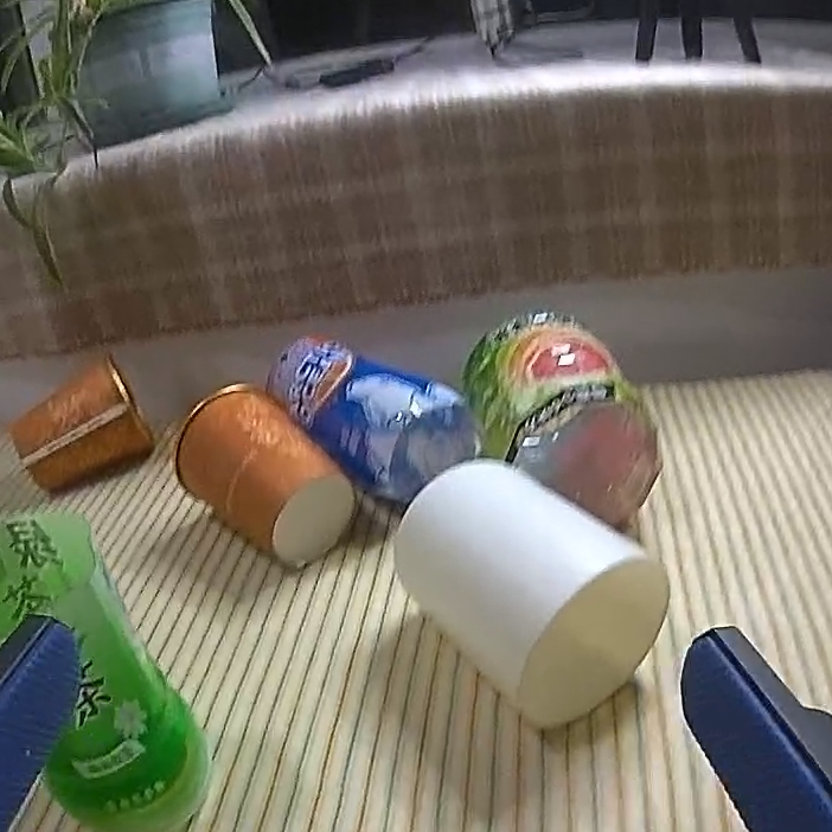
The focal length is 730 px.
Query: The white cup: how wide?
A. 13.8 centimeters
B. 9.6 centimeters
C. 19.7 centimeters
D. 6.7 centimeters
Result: D
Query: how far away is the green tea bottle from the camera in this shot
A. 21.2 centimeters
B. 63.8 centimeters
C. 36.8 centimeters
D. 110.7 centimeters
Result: A
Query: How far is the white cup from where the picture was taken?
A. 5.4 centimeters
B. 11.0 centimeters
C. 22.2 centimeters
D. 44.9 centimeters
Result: C
